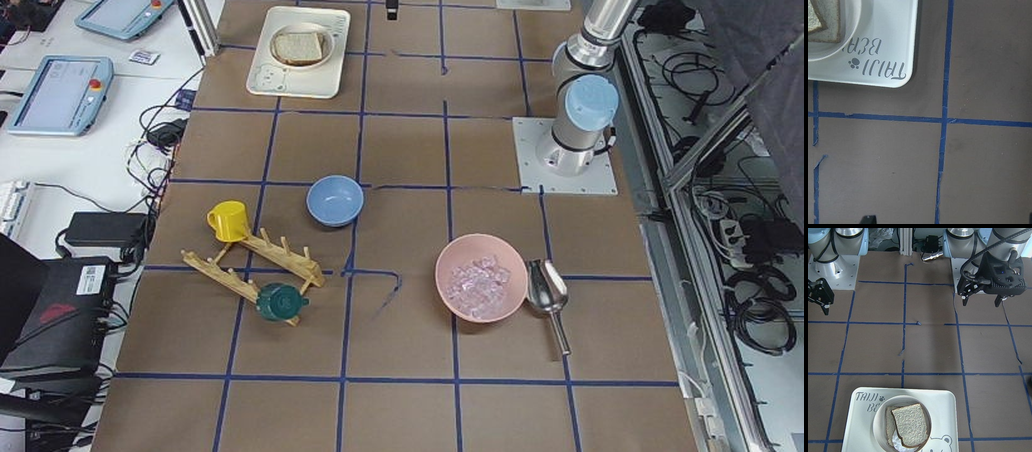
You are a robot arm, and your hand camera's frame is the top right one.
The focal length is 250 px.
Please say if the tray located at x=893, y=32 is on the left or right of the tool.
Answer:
Left.
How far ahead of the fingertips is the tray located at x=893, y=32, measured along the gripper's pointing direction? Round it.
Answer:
0.32 m.
